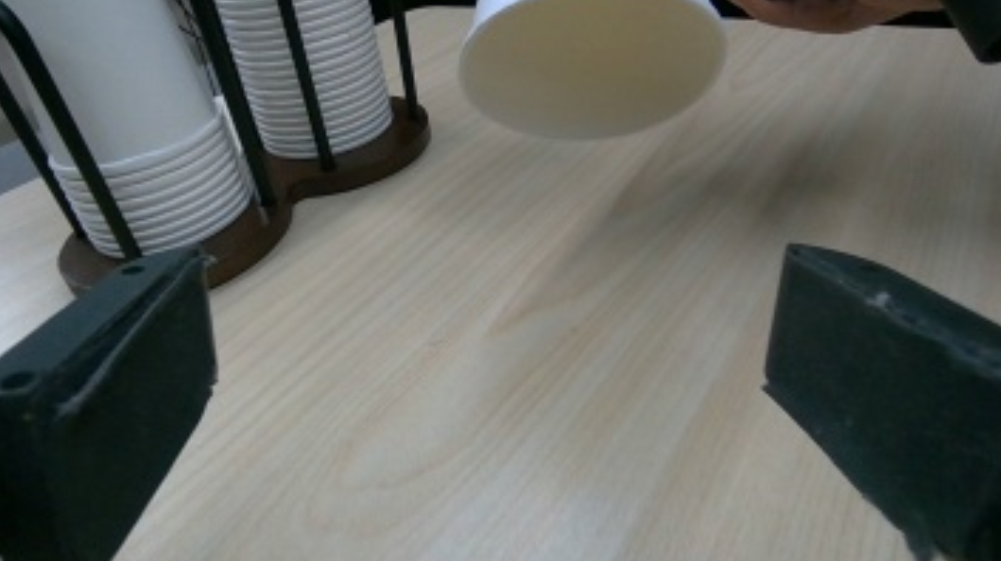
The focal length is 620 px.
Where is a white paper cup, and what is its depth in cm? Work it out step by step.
Pixel: (594, 46)
Edge pixels: (477, 11), (713, 11)
Apparent span = 713 - 477 = 236 px
Real span ≈ 6.3 cm
Depth = focal length * real span / apparent span = 620 * 6.3 / 236 = 16.6 cm
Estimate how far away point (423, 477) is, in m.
0.168
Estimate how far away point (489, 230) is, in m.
0.263
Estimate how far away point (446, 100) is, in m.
0.395
